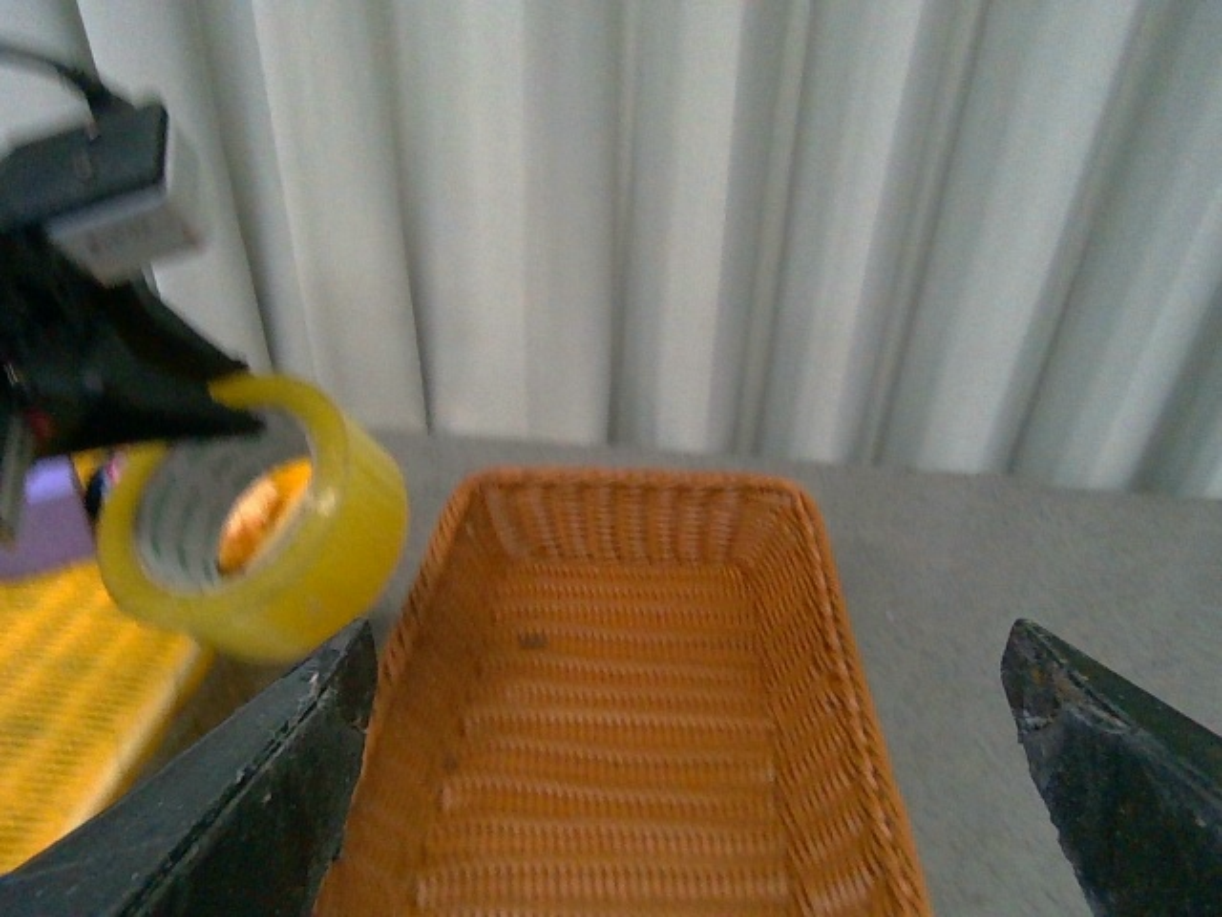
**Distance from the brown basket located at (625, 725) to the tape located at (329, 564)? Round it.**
21 centimeters

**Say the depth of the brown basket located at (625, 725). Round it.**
41 centimeters

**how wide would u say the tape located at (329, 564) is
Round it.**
12 centimeters

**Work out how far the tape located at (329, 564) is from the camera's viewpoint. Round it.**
27 centimeters

